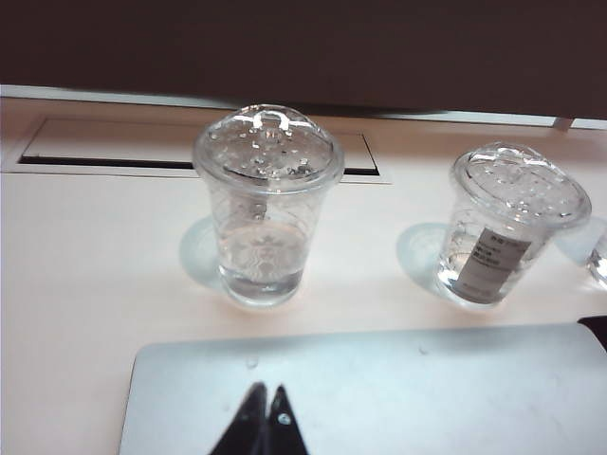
Find any cup. Give the pixel, then the depth in millimeters. (x=266, y=203), 254 millimeters
What's the z-distance of point (x=581, y=67) from the camera? Approx. 576 millimeters.
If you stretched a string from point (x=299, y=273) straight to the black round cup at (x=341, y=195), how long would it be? Not in the image.
